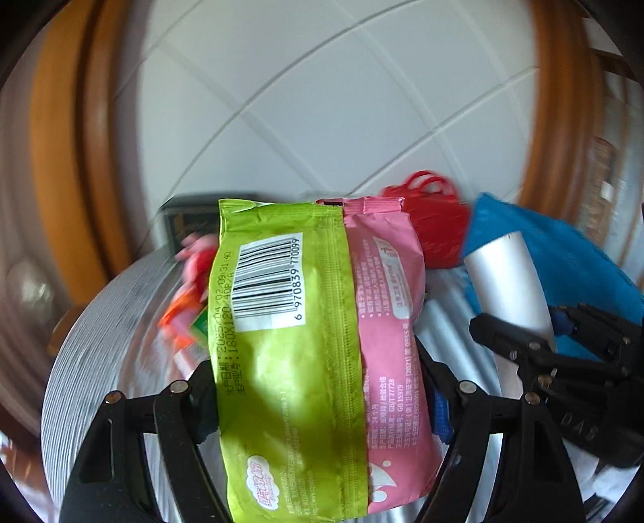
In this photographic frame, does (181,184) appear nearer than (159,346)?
No

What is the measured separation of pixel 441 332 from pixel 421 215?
1.045ft

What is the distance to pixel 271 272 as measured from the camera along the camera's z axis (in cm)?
8.7

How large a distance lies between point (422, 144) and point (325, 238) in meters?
0.768

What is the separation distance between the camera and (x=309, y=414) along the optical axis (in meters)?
0.067

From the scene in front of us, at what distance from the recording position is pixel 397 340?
0.245 ft

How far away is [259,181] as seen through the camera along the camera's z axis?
702mm

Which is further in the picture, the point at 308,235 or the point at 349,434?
the point at 308,235

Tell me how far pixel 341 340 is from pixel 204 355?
0.378 meters

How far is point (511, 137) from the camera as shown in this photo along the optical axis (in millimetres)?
635

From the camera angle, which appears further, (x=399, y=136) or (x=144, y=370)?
(x=399, y=136)

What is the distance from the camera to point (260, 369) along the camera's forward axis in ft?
0.246

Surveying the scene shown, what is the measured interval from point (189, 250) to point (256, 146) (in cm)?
38.0

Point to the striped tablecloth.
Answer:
(100, 342)

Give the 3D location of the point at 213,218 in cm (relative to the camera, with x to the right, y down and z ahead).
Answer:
(-29.4, -14.5, 62.7)

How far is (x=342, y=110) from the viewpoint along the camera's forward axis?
0.604 m

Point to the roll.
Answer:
[507, 290]

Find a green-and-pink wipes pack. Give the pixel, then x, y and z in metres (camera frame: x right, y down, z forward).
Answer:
(314, 354), at (-0.002, 0.026, 0.074)

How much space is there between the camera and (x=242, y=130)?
0.611 metres

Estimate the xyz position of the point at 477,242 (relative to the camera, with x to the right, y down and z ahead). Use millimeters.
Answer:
(397, -72, 536)
